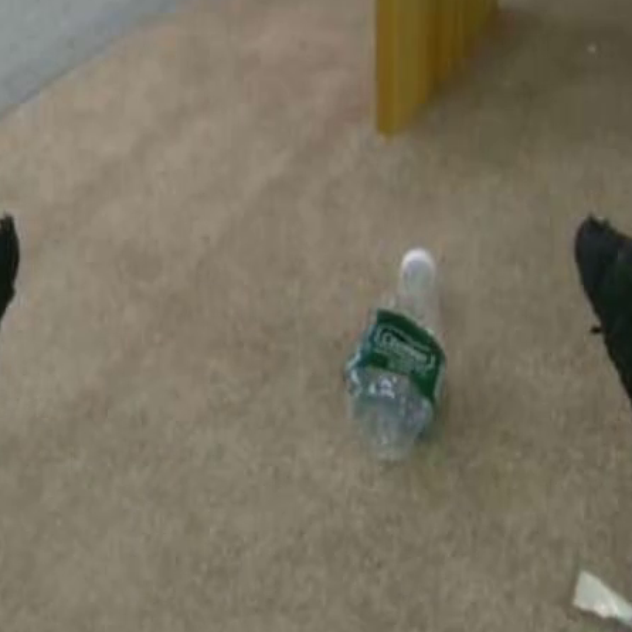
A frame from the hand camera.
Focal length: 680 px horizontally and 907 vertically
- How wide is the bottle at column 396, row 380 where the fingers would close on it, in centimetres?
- 7 cm
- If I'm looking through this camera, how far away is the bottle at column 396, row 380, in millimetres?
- 497 mm
